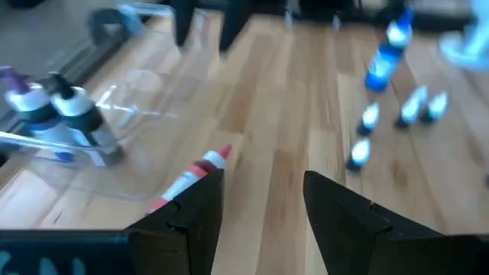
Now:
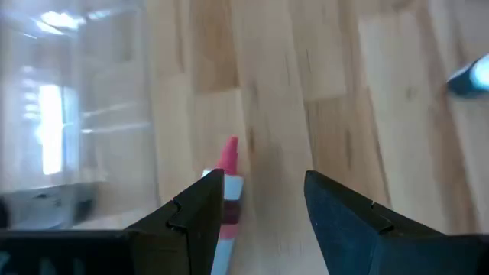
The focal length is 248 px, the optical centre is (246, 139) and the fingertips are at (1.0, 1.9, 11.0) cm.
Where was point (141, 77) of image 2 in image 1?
[190, 111]
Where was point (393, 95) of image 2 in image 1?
[319, 160]
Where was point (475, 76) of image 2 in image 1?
[354, 156]
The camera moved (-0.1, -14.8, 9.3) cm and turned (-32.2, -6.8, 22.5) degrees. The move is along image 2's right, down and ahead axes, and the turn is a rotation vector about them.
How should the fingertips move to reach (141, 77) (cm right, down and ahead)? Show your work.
In image 1: (190, 111)
Lens distortion: small
Without the rotation = (190, 111) rotated by (32.2, 6.8, -22.5) degrees = (172, -25)
Shift in y = -25 − 77 = -102 px
Pixels from centre = -25 − 139 = -164 px
Depth = (focal length × move down − pixels from centre × move ahead) / shift = (248 × (-14.8) − (-164) × 9.3) / (-102) = (-3670.4 − (-1525.2)) / (-102) = -2145.2 / (-102) = 21.0 cm
Right of the camera = (x − centre x) × depth / focal length = (141 − 246) × 21.0 / 248 = -8.9 cm
Down from the camera = (y − centre y) × depth / focal length = (77 − 139) × 21.0 / 248 = -5.2 cm
From the fingertips = (right, down, depth) − fingertips = (-8.9, -5.2, 21.0) − (1.0, 1.9, 11.0) = (-9.9, -7.1, 10.0) cm
Would closing now pinch that exact spot? no
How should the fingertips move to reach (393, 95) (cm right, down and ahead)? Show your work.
In image 1: (319, 160)
Lens distortion: small
Without the rotation = (319, 160) rotated by (32.2, 6.8, -22.5) degrees = (339, -34)
Shift in y = -34 − 95 = -129 px
Pixels from centre = -34 − 139 = -173 px
Depth = (focal length × move down − pixels from centre × move ahead) / shift = (248 × (-14.8) − (-173) × 9.3) / (-129) = (-3670.4 − (-1608.9)) / (-129) = -2061.5 / (-129) = 16.0 cm
Right of the camera = (x − centre x) × depth / focal length = (393 − 246) × 16.0 / 248 = 9.5 cm
Down from the camera = (y − centre y) × depth / focal length = (95 − 139) × 16.0 / 248 = -2.8 cm
From the fingertips = (right, down, depth) − fingertips = (9.5, -2.8, 16.0) − (1.0, 1.9, 11.0) = (8.5, -4.7, 5.0) cm
Would closing now pinch that exact spot? no
